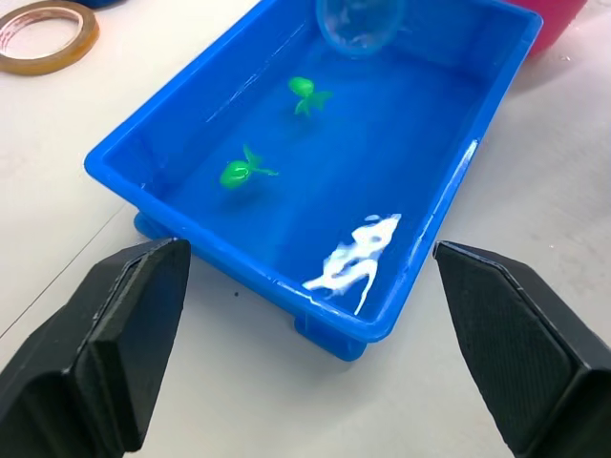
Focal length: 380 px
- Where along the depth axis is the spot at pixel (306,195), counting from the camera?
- 0.263 metres from the camera.
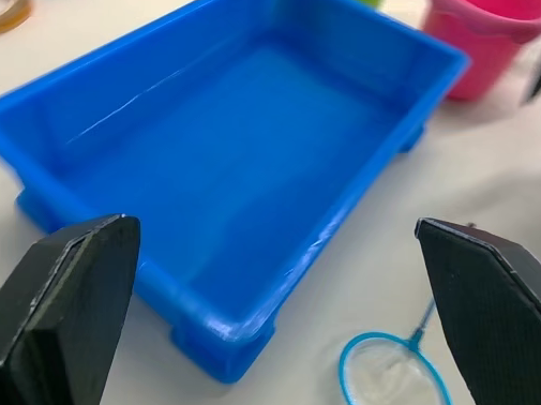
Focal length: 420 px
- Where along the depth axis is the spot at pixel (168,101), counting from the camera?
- 0.311 metres from the camera.
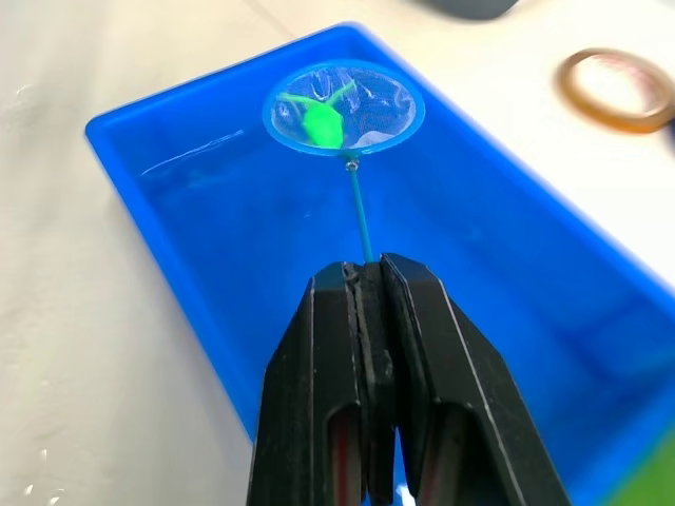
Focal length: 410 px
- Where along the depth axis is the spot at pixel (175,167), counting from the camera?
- 0.284 metres from the camera.
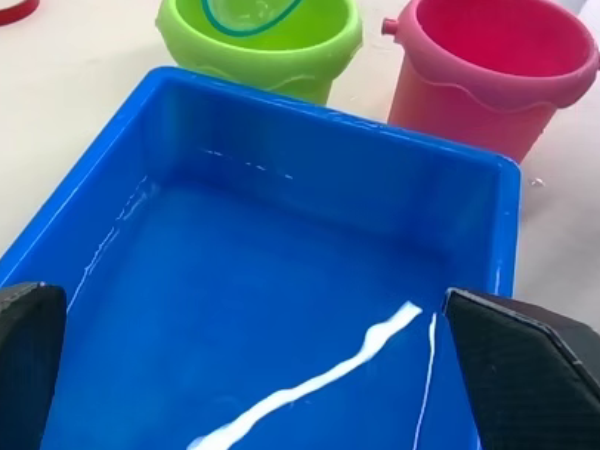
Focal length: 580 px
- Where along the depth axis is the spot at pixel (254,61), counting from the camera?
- 0.282 metres from the camera.
